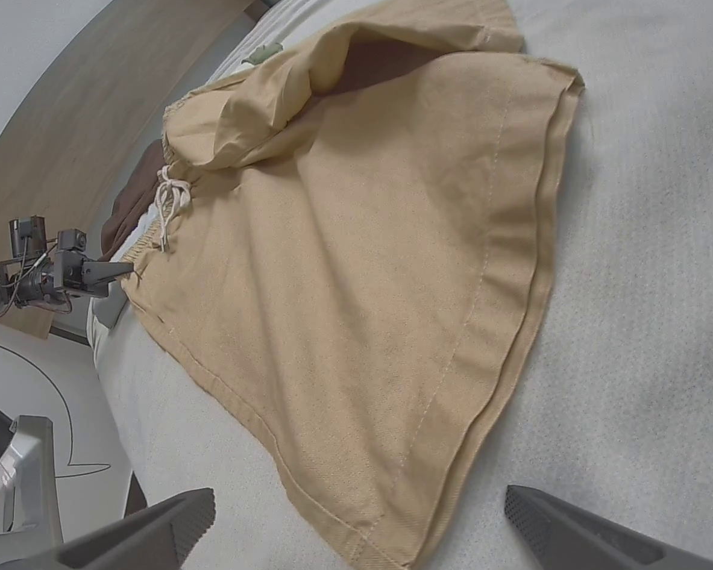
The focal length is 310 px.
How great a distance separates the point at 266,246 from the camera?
0.21 m

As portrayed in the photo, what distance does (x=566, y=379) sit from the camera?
81 mm

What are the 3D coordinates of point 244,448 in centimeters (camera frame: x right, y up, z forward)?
(-6.4, -9.0, 15.4)

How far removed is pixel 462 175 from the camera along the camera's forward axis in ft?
0.42

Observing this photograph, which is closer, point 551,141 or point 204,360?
point 551,141

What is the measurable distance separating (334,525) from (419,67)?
228 mm

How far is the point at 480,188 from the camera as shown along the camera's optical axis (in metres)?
0.12

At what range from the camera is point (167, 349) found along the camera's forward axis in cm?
26.3

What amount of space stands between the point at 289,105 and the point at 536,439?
0.751 feet

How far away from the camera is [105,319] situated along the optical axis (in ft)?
1.48

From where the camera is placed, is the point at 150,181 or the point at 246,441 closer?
the point at 246,441

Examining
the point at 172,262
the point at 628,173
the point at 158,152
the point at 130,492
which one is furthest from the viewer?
the point at 130,492

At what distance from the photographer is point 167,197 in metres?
0.39

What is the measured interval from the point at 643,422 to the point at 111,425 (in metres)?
1.23

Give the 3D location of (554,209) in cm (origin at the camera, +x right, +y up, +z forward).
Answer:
(6.6, 2.7, 9.5)

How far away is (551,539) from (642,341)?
0.204ft

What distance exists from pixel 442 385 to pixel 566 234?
0.07 meters

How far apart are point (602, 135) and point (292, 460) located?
7.76 inches

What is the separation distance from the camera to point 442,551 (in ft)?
0.26

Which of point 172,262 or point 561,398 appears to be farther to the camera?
point 172,262

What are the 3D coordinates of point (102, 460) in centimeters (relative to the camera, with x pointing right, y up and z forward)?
(-86.5, -55.1, 76.1)

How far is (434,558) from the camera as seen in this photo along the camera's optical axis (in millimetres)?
78

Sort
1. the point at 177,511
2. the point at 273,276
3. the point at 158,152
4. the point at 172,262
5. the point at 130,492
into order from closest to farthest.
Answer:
the point at 177,511, the point at 273,276, the point at 172,262, the point at 158,152, the point at 130,492
